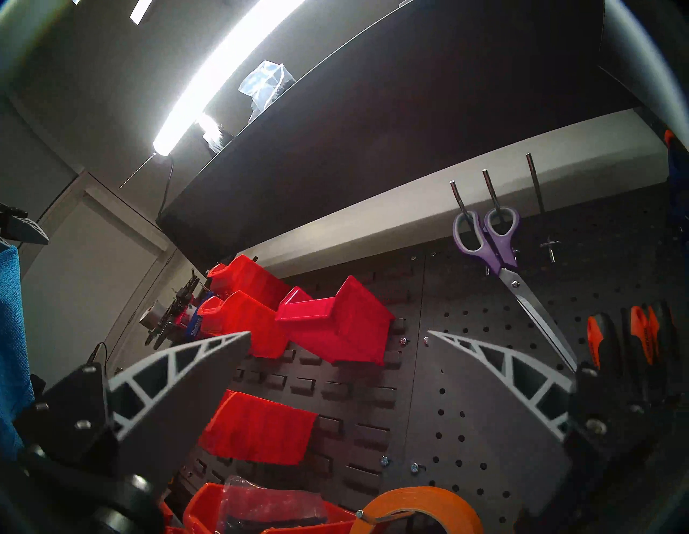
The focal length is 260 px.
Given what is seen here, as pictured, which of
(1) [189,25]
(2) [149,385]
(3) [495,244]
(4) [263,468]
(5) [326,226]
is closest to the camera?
(2) [149,385]

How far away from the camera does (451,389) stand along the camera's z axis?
28.6 centimetres

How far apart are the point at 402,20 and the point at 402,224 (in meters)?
0.458

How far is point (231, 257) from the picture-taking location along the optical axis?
1100 mm

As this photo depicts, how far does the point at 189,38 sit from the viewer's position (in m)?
1.424

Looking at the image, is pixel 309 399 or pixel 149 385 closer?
pixel 149 385

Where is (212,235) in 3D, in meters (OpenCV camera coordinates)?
(-0.473, -0.107, 0.949)

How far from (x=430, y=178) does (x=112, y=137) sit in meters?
2.882

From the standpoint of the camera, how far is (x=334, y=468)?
306 mm

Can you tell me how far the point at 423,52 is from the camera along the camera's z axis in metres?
0.363

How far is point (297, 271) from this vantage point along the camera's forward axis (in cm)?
89.8

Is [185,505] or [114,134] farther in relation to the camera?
[114,134]

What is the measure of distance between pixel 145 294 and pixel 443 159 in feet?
8.396

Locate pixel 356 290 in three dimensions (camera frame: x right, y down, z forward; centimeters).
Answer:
(2.0, 3.2, 32.9)

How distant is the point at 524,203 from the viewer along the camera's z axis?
0.503 meters

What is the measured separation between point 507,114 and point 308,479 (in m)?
0.647

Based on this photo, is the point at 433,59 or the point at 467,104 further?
the point at 467,104

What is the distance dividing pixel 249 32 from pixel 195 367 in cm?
74.9

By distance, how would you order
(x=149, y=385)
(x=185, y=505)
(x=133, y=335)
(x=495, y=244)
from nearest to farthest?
(x=149, y=385)
(x=495, y=244)
(x=185, y=505)
(x=133, y=335)

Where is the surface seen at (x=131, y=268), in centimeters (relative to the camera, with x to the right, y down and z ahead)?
(-181.8, 3.3, 208.3)

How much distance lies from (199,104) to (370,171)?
22.56 inches

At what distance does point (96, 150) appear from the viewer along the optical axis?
6.309ft

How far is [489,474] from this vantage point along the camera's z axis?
8.26 inches
